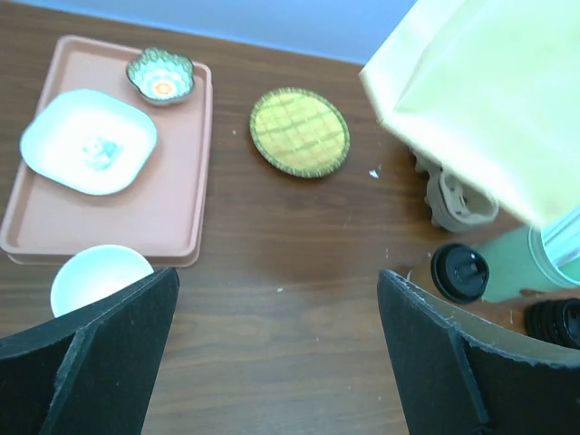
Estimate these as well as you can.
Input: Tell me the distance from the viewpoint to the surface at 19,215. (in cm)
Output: 43.4 centimeters
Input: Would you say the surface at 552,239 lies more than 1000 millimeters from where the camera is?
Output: no
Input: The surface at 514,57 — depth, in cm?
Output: 24.0 centimeters
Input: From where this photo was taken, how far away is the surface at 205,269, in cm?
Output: 49.8 centimeters
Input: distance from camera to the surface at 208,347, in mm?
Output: 463 millimeters
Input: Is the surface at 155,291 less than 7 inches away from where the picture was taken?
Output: yes
